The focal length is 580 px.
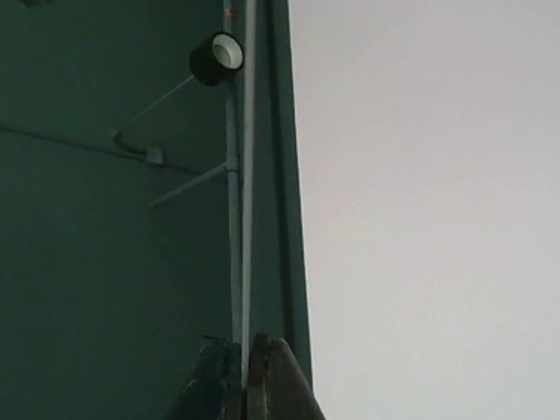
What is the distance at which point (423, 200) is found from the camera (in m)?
0.621

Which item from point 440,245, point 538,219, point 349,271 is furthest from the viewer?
point 349,271

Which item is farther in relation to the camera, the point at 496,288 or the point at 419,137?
the point at 419,137

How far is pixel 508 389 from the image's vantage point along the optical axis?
52.4cm

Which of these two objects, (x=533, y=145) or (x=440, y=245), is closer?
(x=533, y=145)

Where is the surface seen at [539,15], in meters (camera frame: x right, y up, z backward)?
(0.247, 0.185, -0.556)

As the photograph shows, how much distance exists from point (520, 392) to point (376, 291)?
0.582 feet

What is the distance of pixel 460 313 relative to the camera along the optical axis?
22.42 inches

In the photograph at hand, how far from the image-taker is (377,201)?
0.667 metres

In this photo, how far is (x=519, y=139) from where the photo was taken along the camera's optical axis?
21.76 inches

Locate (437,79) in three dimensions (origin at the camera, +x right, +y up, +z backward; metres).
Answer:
(0.169, 0.141, -0.632)

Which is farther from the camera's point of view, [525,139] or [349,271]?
[349,271]

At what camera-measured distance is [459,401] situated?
55.7 centimetres

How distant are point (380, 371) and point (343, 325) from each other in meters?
0.069

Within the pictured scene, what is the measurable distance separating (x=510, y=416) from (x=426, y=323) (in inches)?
4.34

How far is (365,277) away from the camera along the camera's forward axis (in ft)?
2.169

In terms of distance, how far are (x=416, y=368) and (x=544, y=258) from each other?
16.7 cm

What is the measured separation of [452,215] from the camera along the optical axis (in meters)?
0.593

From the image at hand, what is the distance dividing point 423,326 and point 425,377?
48 mm

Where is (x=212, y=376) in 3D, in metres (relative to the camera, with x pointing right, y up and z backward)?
(-0.009, -0.022, -0.079)

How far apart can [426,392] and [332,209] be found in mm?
233

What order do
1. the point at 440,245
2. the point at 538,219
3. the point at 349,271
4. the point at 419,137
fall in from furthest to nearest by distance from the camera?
the point at 349,271
the point at 419,137
the point at 440,245
the point at 538,219

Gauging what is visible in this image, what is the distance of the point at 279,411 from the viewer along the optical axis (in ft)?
0.230
